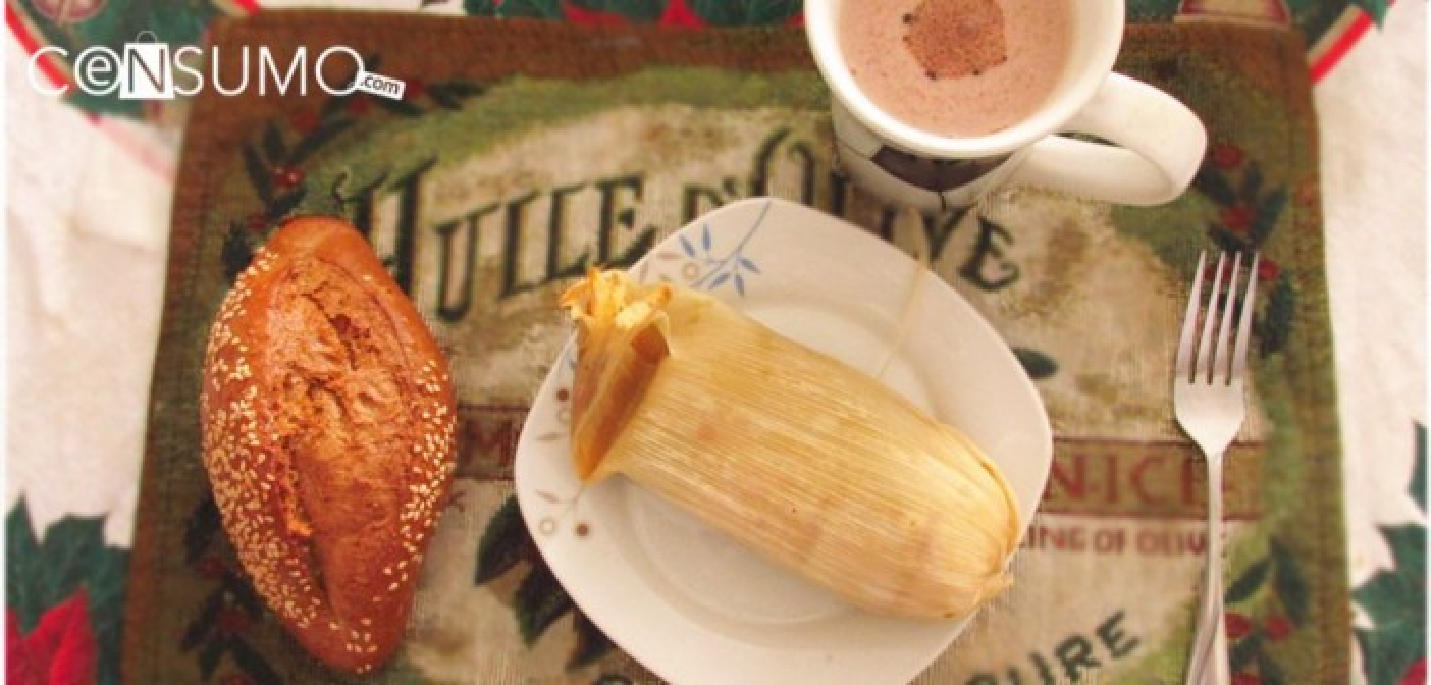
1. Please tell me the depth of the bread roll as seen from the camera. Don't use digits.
fifty-seven centimetres
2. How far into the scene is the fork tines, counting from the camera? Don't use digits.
sixty-one centimetres
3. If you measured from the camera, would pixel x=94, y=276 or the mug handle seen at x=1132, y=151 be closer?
the mug handle seen at x=1132, y=151
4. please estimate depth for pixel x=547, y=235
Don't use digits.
sixty-two centimetres
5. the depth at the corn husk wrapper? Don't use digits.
fifty-six centimetres
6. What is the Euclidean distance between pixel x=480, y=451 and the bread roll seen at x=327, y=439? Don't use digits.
six centimetres
